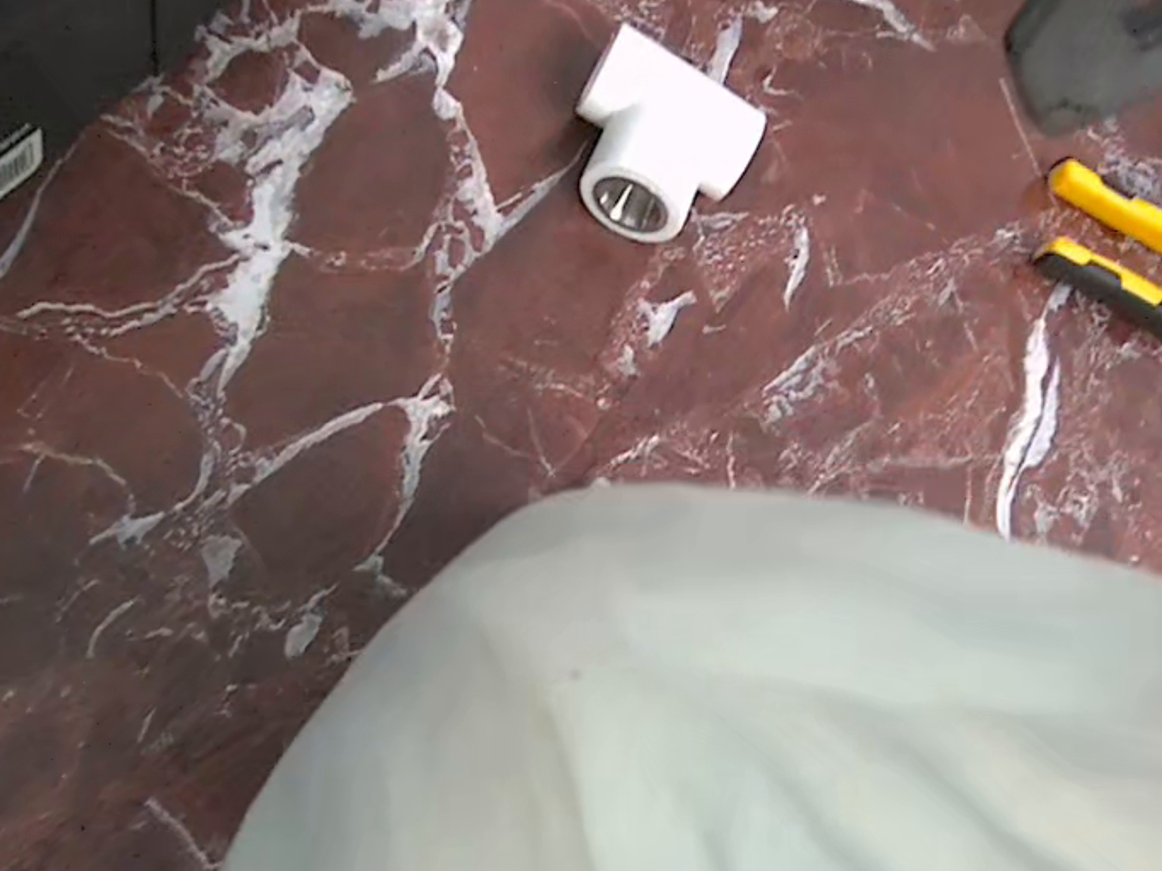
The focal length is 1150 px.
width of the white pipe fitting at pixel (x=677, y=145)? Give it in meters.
0.059 meters.
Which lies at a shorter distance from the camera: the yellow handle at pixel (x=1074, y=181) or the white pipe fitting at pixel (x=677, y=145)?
The white pipe fitting.
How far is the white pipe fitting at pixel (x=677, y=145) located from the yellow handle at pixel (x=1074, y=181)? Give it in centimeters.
19.6 centimeters.
